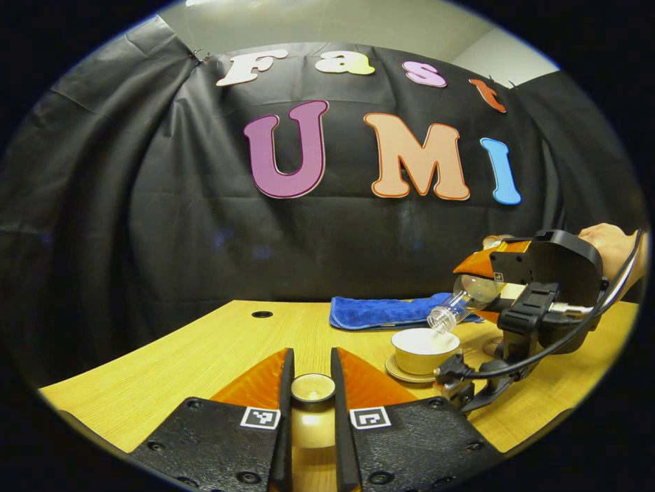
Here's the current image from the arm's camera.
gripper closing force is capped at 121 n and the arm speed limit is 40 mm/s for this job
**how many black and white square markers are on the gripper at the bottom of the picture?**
two markers

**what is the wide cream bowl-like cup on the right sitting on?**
a saucer

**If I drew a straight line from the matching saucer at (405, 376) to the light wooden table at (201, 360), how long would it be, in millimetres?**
about 279 millimetres

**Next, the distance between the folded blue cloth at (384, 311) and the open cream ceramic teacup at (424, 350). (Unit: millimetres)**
about 204 millimetres

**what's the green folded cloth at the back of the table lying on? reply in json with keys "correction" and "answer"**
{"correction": "the folded cloth is blue, not green", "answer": "the wooden table"}

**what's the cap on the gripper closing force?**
the gripper closing force is capped at 121 n.

